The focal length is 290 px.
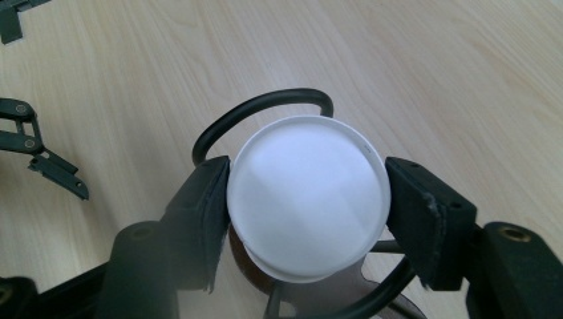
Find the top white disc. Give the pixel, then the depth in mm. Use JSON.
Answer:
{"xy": [308, 196], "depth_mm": 86}

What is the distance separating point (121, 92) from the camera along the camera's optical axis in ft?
0.913

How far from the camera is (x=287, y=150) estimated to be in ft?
0.298

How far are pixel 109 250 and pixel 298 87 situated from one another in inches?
8.43

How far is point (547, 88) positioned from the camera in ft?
0.849

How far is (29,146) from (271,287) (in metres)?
0.183

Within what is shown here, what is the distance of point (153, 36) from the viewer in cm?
29.6

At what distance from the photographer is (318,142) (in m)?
0.091

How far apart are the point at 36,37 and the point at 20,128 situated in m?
0.192

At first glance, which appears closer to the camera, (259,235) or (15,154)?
(259,235)

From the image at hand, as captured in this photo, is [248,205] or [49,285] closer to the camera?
[248,205]

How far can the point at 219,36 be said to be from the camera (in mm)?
292

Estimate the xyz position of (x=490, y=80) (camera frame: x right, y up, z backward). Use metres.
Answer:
(0.193, 0.072, -0.264)

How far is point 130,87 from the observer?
0.279 meters

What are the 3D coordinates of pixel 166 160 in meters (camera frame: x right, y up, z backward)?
(-0.101, -0.001, -0.255)

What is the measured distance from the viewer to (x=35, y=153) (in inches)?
7.17

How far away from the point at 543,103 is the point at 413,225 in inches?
10.74

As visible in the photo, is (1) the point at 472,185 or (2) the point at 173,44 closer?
(1) the point at 472,185
